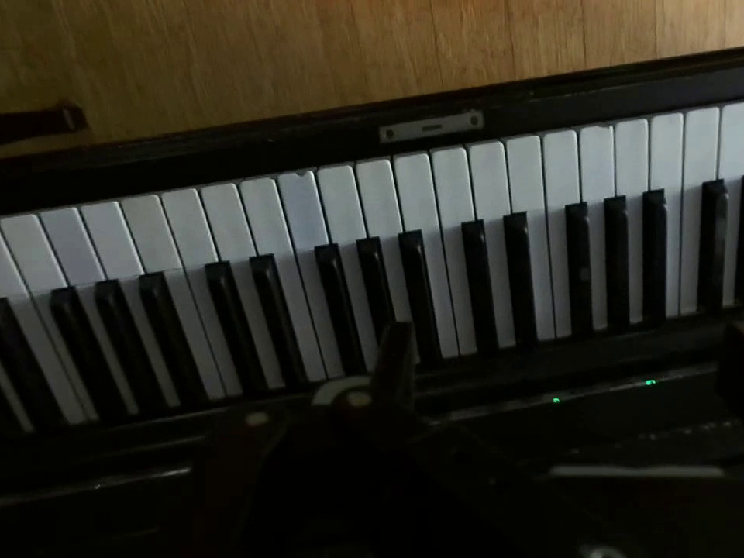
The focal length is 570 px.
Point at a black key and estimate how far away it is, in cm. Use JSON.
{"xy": [110, 299], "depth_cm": 35.3}
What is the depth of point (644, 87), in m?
0.37
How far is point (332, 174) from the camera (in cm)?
35.0
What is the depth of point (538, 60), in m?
1.08
